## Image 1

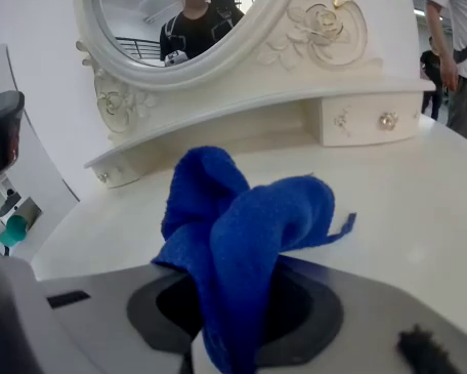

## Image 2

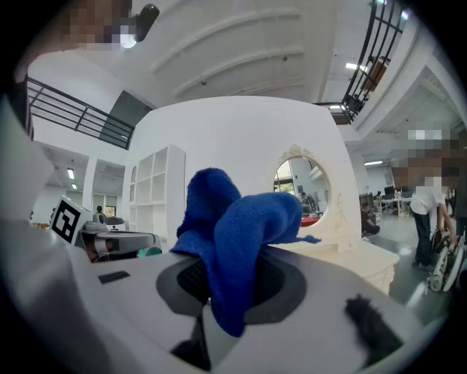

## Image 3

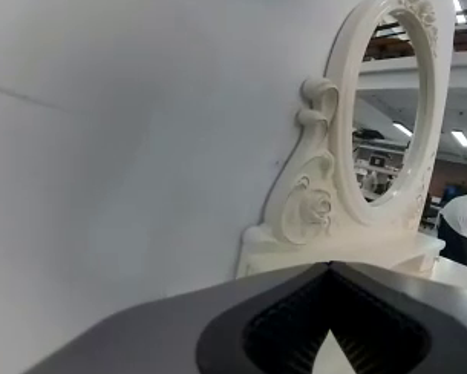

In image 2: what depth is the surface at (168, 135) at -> I'd say 59.7 inches.
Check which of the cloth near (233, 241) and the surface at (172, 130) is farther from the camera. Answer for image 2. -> Probably the surface at (172, 130).
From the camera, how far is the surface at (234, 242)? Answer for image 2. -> About 2.9 inches from the camera.
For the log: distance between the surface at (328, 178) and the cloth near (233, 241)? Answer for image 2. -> About 38.2 inches, straight-line.
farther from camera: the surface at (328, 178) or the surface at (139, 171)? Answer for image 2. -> The surface at (139, 171), I'd say.
